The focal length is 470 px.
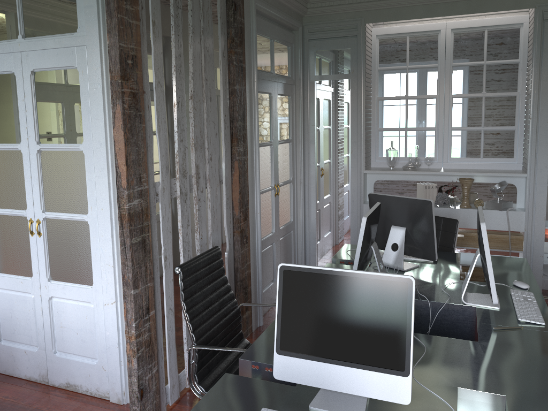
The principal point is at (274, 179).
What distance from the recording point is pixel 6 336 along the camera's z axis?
3287mm

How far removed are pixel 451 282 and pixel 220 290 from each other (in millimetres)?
1390

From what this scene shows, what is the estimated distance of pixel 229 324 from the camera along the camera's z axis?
2.64 metres

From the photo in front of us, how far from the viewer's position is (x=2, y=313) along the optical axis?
3272 millimetres

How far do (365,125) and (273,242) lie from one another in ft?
4.98

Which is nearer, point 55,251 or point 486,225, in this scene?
point 55,251

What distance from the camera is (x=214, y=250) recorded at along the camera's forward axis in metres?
2.67

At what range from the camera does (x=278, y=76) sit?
4.42 metres

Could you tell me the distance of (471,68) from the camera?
4.69 metres

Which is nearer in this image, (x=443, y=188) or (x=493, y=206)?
(x=493, y=206)

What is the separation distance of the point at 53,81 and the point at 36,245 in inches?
41.7

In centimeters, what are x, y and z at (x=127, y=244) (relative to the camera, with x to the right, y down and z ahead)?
(-75, 34, 243)

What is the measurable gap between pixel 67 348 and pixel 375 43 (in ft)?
13.0

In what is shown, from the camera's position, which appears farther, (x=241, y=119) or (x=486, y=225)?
(x=486, y=225)

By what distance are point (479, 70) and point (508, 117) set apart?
54 cm

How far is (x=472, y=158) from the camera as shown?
477 cm

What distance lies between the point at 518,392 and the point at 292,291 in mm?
908

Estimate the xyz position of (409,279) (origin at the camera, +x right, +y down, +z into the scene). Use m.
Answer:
(0.45, 0.33, 1.56)

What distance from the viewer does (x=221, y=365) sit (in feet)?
8.25

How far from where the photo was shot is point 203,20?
10.2ft

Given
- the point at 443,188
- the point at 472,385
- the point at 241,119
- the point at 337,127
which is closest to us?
the point at 472,385

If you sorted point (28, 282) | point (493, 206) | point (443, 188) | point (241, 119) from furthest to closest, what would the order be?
1. point (443, 188)
2. point (493, 206)
3. point (241, 119)
4. point (28, 282)

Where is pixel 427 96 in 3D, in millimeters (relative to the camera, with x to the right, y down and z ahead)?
(1573, -848, 4845)
